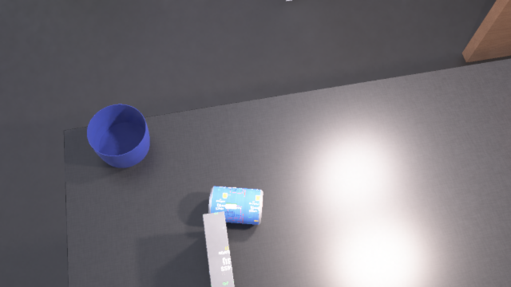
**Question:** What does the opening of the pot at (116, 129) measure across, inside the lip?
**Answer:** about 12.7 cm

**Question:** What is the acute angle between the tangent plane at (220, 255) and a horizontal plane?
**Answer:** about 0 degrees

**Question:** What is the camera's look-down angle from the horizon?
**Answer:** about 64 degrees

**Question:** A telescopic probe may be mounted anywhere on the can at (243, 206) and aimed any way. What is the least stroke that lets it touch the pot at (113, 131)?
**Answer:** about 18.0 cm

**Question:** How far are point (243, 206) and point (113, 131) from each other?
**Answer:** about 37.6 cm

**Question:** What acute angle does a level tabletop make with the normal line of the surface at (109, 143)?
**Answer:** about 90 degrees

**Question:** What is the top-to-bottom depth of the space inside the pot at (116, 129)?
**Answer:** about 7.4 cm

